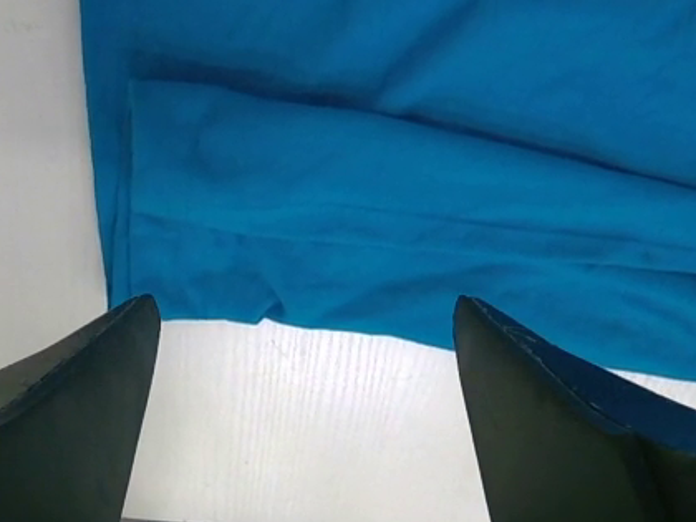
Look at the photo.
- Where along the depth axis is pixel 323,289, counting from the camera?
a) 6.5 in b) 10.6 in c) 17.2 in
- b) 10.6 in
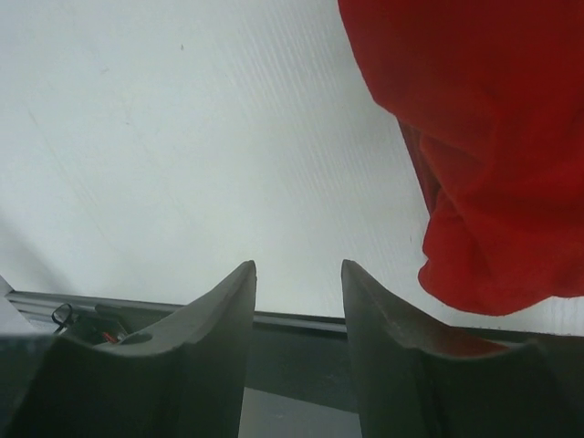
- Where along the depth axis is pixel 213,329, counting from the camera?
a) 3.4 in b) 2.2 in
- a) 3.4 in
